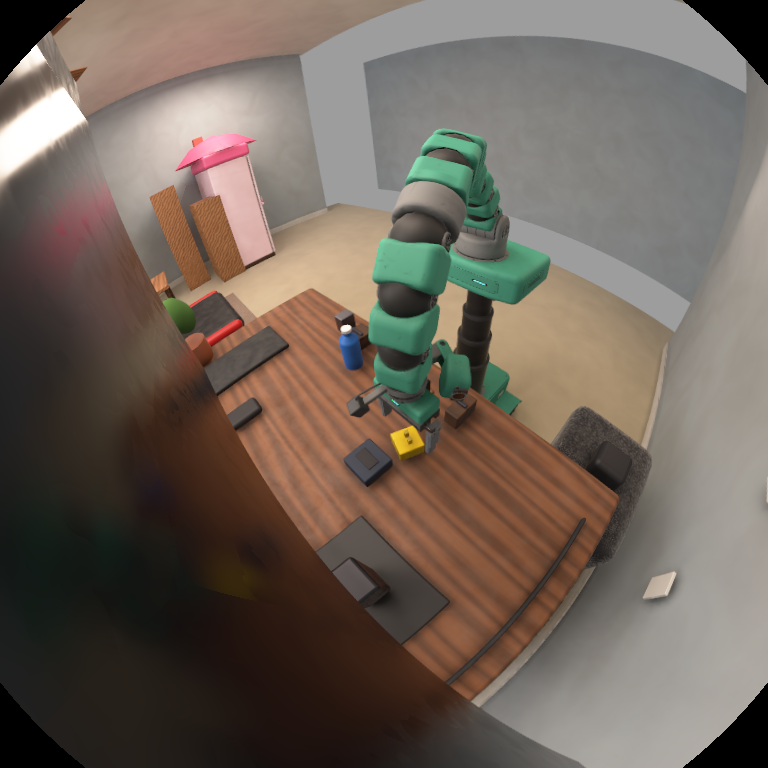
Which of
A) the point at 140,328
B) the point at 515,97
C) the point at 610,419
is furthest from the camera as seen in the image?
the point at 515,97

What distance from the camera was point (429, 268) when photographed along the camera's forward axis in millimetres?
304

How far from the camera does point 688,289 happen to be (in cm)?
215.3

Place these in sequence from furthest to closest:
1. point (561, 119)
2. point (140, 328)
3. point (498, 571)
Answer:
1. point (561, 119)
2. point (498, 571)
3. point (140, 328)

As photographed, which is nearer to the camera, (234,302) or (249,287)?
(234,302)

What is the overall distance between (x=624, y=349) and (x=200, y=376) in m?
2.632

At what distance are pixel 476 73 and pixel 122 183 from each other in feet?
16.616

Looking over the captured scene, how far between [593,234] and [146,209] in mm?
6041

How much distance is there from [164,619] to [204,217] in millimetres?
3646

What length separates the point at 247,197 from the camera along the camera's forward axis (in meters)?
2.674

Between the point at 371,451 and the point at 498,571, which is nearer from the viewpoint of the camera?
the point at 498,571

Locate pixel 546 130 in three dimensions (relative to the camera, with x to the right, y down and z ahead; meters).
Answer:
(2.159, -3.369, 2.417)

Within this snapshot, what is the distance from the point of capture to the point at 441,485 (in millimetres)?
608

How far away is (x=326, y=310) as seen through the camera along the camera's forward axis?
3.537 ft

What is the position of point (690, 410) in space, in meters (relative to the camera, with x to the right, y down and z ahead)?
(1.435, 0.124, 0.827)

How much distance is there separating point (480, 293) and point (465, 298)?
160.7 centimetres

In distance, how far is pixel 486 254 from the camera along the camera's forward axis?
0.772m

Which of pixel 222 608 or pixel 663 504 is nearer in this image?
pixel 222 608

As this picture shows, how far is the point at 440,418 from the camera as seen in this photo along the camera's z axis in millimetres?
722

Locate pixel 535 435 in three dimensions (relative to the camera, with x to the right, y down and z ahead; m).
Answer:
(0.378, 0.129, 0.658)

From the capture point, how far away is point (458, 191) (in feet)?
0.998

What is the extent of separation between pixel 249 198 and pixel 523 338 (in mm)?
3260

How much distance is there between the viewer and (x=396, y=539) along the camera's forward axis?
0.539 metres
